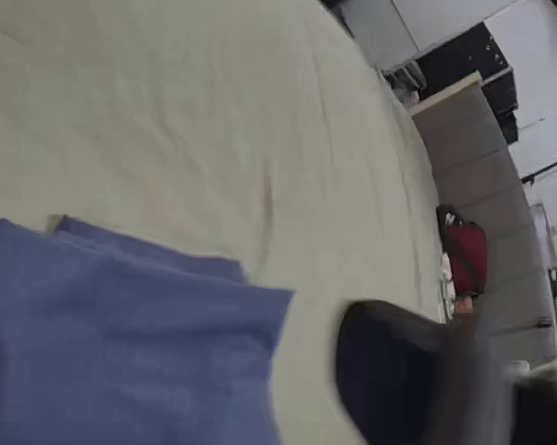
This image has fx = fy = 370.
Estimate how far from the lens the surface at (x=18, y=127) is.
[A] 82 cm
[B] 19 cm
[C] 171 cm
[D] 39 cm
B
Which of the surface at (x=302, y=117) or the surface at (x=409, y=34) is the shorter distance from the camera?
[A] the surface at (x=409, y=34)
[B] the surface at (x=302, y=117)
B
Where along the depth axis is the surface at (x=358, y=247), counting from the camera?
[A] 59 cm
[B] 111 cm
A
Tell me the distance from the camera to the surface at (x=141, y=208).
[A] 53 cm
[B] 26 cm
B
